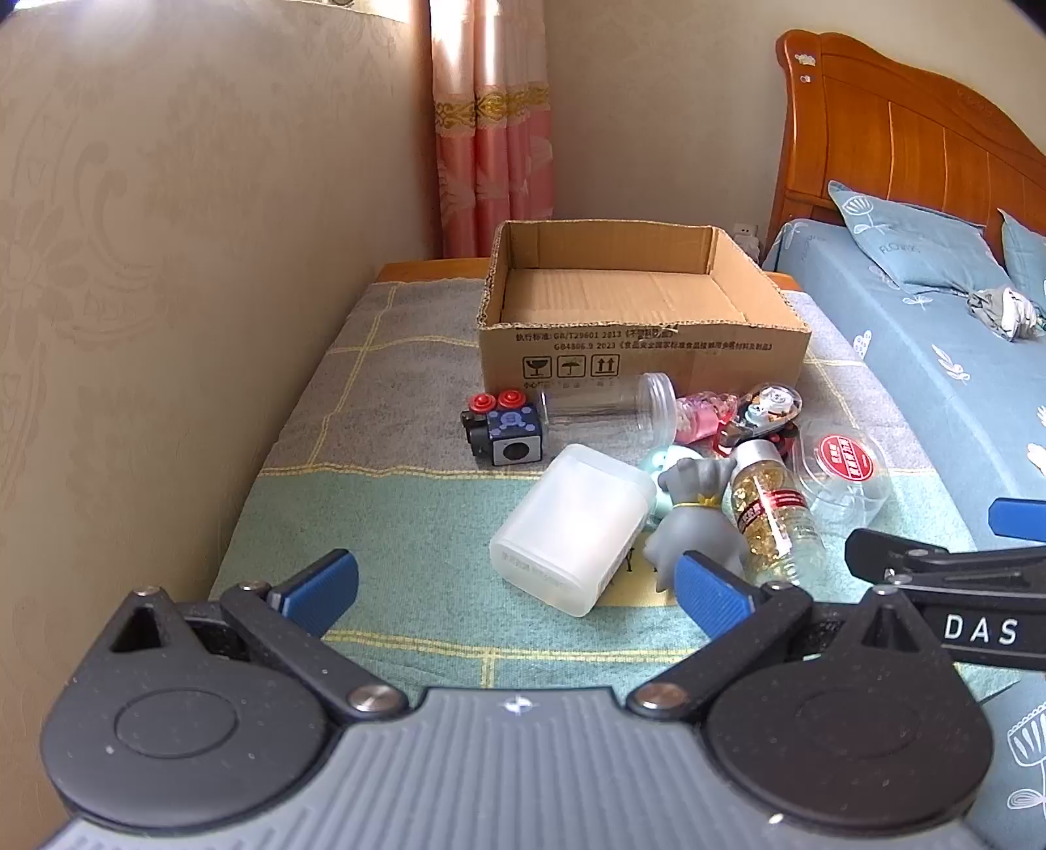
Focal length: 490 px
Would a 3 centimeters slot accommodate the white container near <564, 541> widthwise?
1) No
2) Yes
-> 1)
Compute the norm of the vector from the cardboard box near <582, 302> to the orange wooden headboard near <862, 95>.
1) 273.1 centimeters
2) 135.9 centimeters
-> 2)
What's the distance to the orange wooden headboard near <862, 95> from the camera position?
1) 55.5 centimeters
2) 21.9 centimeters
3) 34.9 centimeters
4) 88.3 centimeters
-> 4)
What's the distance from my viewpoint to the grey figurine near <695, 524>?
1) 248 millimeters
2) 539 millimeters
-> 1)
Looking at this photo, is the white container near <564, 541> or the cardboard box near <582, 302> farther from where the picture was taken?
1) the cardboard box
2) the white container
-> 1)
